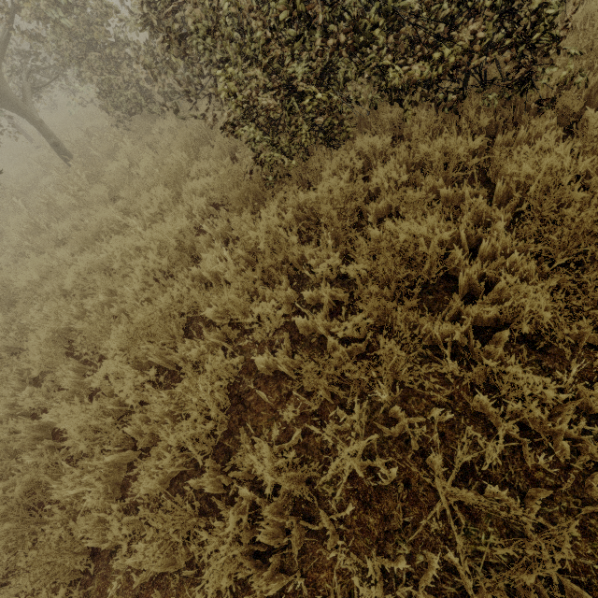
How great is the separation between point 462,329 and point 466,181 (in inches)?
77.6

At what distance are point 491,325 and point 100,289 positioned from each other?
5245 mm

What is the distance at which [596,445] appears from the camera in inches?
82.4

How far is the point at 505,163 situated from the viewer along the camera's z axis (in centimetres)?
342

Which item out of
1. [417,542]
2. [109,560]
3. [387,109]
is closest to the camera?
[417,542]

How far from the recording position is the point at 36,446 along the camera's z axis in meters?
3.52

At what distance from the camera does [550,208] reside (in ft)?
10.1

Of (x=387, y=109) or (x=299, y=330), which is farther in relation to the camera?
(x=387, y=109)

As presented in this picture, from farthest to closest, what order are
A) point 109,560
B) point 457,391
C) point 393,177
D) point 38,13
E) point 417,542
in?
1. point 38,13
2. point 393,177
3. point 109,560
4. point 457,391
5. point 417,542

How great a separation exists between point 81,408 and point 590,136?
20.8 ft

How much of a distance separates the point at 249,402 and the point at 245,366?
41 centimetres

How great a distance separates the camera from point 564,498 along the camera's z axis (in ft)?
6.57

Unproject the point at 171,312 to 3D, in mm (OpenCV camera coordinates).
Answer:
(-1555, 165, 3645)

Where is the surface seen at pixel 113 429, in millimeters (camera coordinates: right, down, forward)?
(-2063, 1450, 3326)

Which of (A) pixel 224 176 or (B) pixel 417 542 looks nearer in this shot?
(B) pixel 417 542

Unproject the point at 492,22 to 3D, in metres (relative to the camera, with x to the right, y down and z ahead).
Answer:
(1.69, -2.41, 2.61)

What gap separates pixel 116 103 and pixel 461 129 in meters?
8.09

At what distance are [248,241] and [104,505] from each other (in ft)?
10.2

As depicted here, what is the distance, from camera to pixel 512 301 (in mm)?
2365

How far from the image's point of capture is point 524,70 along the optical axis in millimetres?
2822

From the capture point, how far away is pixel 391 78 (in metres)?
2.73

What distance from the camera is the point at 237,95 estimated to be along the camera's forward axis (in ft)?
9.20

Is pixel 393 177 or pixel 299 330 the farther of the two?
pixel 393 177
